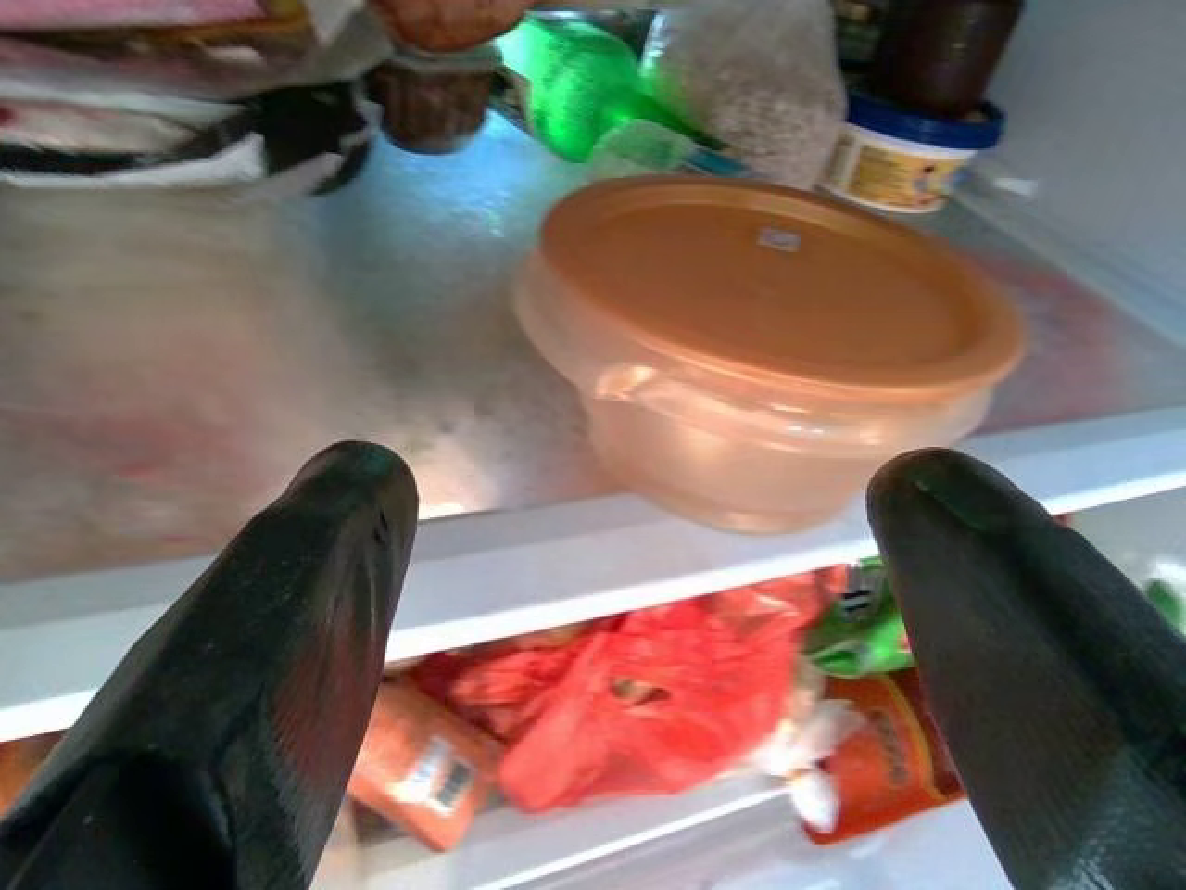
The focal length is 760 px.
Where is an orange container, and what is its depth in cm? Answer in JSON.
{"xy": [771, 342], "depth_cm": 17.8}
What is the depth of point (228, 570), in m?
0.068
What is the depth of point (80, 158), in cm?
29.5
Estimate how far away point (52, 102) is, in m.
0.284
